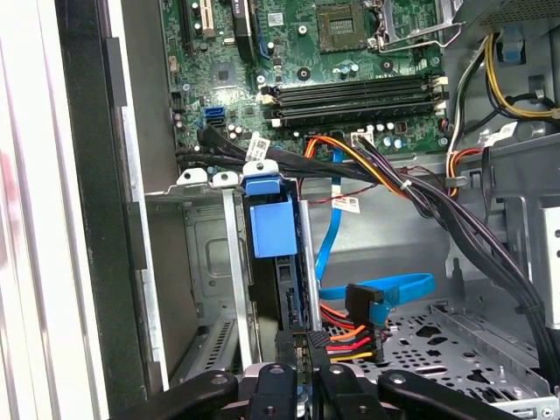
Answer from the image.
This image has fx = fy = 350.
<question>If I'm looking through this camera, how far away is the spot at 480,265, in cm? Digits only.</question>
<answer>21.0</answer>
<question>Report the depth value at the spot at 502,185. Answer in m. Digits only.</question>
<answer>0.245</answer>
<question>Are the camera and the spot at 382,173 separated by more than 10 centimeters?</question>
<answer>Yep.</answer>
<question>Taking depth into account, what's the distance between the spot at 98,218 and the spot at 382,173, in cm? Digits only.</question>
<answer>19.1</answer>
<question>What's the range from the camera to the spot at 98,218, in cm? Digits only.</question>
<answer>15.5</answer>
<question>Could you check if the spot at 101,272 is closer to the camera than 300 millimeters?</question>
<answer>Yep.</answer>
